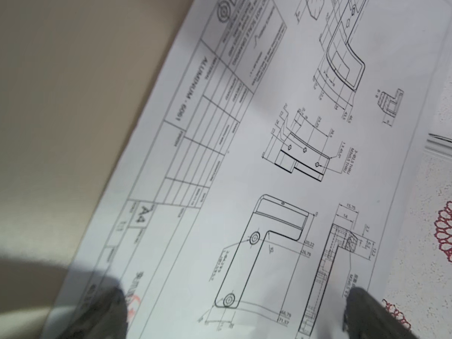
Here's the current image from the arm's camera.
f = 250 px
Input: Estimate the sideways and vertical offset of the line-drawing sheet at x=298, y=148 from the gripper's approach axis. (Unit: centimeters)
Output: 3.8cm to the right, 2.5cm up
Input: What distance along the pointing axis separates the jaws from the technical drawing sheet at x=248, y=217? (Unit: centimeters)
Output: 4.9cm
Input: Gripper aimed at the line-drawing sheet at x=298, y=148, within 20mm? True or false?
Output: False
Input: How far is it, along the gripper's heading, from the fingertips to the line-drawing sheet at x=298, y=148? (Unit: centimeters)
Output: 7.6cm
